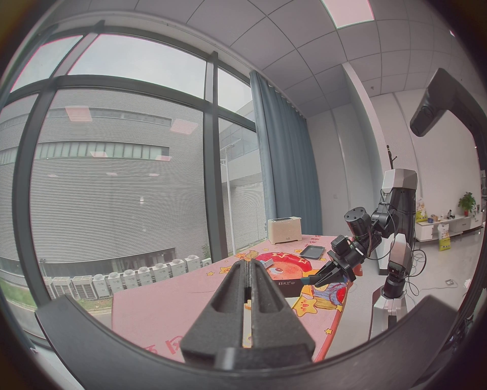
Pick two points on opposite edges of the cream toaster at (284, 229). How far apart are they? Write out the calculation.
True size ≈ 23.9 cm
Endpoints: (267, 232), (301, 228)
Size in pixels = √((301 - 267)² + (232 - 228)²) = 34 px
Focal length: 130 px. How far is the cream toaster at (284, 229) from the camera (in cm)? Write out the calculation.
Distance from the camera = focal length · true size / size in pixels = 130 · 23.9 / 34 = 91.4 cm
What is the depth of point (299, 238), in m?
0.870
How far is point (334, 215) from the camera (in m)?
2.362
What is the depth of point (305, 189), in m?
2.024
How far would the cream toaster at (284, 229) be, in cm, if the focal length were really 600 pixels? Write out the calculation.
Distance from the camera = focal length · true size / size in pixels = 600 · 23.9 / 34 = 421.8 cm
